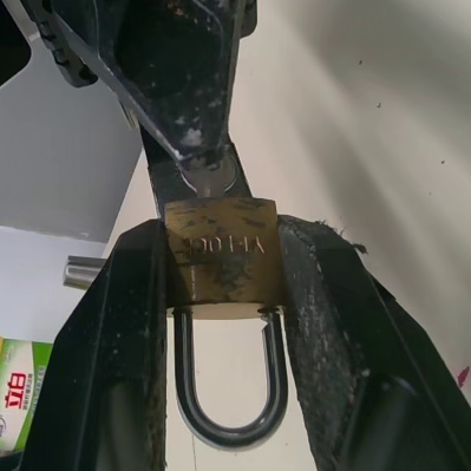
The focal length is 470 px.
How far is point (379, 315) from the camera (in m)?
0.064
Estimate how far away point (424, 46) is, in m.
0.177
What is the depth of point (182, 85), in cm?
7.7
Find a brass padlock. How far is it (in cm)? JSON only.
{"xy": [224, 270], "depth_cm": 8.8}
